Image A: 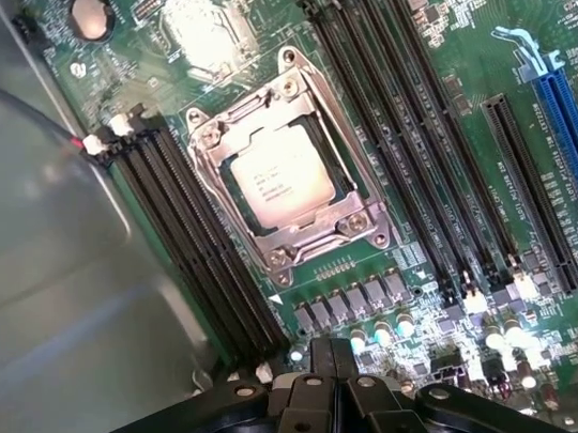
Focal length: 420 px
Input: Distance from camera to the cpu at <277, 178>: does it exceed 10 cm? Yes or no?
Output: yes
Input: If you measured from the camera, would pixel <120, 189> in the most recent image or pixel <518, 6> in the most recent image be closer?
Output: pixel <518, 6> in the most recent image
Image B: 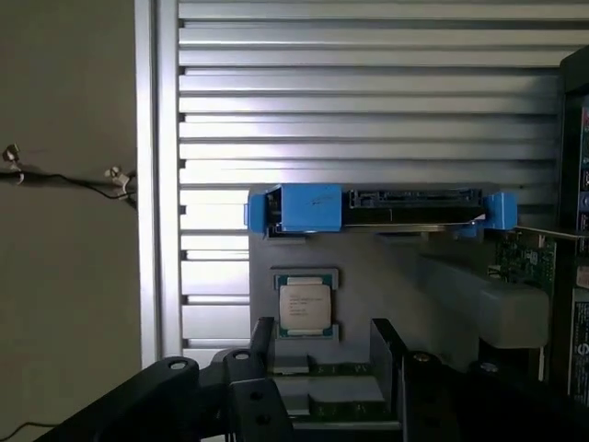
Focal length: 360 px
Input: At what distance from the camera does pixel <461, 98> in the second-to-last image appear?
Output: 17.8 cm
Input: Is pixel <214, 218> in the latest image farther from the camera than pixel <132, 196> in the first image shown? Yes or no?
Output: yes
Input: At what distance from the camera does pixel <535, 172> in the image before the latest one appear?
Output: 16.8 cm
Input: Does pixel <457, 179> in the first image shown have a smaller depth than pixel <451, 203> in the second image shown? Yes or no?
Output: no
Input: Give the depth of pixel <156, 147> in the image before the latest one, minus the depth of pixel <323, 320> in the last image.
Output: -7.1 cm
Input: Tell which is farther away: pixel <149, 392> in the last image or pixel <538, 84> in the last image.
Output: pixel <538, 84> in the last image
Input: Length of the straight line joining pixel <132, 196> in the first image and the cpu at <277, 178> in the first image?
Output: 9.0 cm
